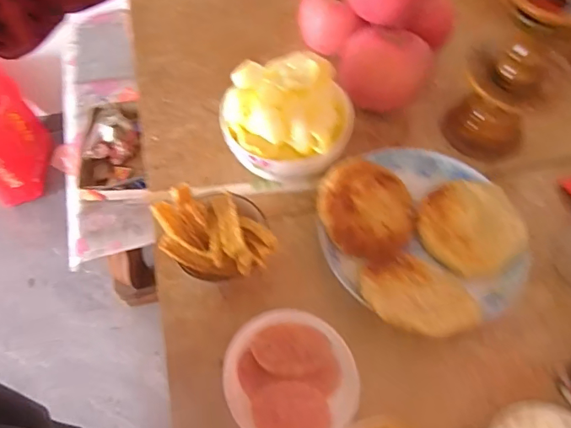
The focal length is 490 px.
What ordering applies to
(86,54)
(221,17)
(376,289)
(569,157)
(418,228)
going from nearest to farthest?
(376,289)
(418,228)
(569,157)
(221,17)
(86,54)

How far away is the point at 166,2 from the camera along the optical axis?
0.639 meters

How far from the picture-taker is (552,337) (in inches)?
17.26

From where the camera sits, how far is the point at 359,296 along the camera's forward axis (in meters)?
0.414

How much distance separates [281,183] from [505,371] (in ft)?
0.812

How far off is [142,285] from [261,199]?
0.840 meters

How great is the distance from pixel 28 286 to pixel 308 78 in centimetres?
119.8

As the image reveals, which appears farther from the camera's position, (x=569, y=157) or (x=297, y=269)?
(x=569, y=157)

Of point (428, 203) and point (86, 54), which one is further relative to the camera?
point (86, 54)

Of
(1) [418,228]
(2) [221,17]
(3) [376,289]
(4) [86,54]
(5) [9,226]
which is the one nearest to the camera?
(3) [376,289]

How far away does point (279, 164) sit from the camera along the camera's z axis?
1.456ft

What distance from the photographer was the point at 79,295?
131.6cm

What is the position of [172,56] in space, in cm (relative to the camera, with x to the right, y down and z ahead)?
(-14.4, -20.1, 58.8)

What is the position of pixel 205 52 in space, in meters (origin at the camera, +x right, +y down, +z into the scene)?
(-0.101, -0.204, 0.587)

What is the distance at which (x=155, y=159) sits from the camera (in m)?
0.511

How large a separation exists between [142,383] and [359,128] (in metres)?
0.960

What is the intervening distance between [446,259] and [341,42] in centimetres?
26.4

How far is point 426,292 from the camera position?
414 mm

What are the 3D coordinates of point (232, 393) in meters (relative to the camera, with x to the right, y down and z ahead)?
(-0.042, 0.135, 0.384)

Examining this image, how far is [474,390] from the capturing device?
416 mm

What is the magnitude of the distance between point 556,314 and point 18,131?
1332 mm

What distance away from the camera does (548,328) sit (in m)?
0.442

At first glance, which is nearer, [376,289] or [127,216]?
[376,289]
